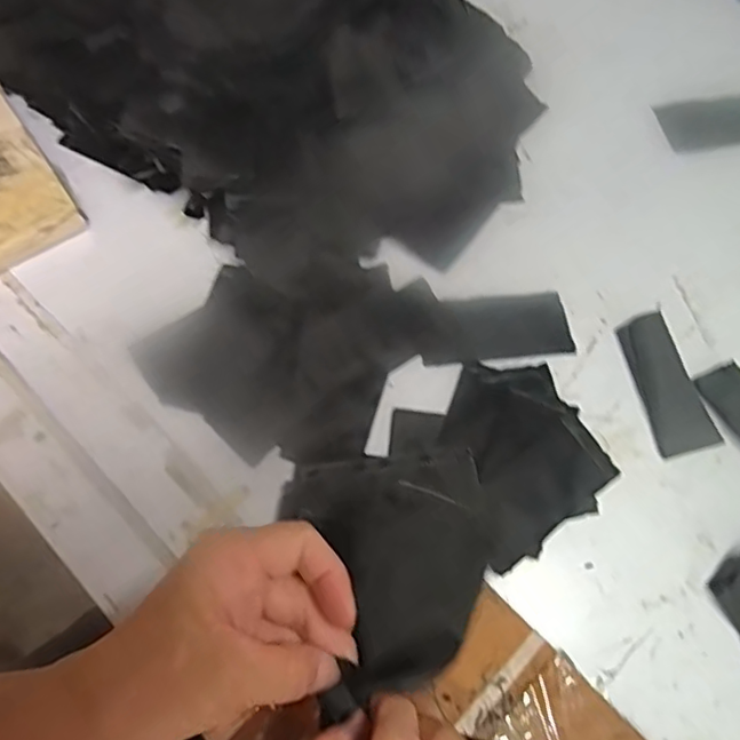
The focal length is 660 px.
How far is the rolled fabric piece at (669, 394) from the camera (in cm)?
48.0
